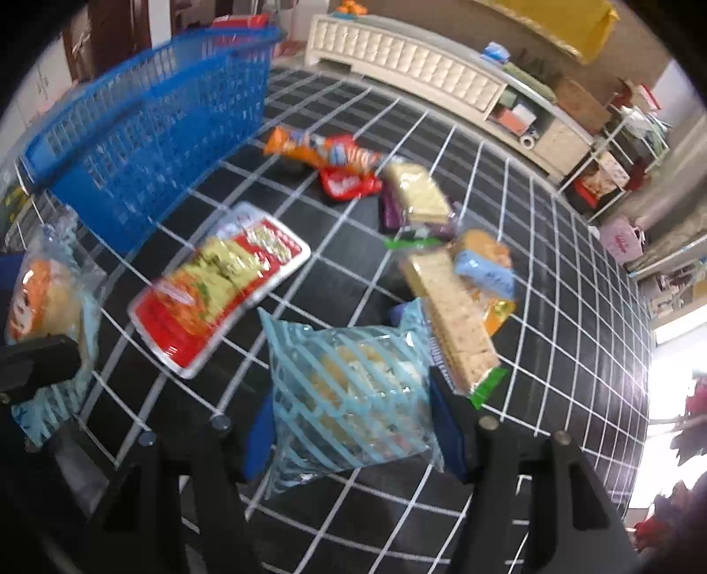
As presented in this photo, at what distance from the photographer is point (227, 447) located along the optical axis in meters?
0.06

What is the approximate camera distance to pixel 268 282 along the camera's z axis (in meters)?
0.19

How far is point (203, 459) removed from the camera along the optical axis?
2.12 inches

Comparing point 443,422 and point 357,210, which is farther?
point 357,210

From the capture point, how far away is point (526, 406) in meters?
0.20

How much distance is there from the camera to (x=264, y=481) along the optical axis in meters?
0.14

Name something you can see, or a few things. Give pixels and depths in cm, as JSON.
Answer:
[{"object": "blue-striped snack bag", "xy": [349, 389], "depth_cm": 9.5}, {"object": "red packet", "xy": [347, 186], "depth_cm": 23.8}, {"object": "orange wrapper", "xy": [318, 148], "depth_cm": 22.0}, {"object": "blue-labelled bun", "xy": [484, 261], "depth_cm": 20.8}]

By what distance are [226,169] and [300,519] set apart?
31.4 cm

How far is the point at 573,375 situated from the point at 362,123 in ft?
1.33

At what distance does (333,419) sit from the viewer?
91 mm

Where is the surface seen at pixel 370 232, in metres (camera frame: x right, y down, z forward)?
(0.013, -0.059, 0.236)

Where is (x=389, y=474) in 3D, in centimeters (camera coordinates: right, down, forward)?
(2.4, 12.5, 16.3)

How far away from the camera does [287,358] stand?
0.336 feet

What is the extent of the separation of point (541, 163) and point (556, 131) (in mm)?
246

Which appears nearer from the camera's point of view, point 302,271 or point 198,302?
point 198,302

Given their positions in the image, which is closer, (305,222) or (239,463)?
(239,463)

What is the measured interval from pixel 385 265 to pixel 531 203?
27.8 centimetres

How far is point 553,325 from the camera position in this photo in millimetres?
244
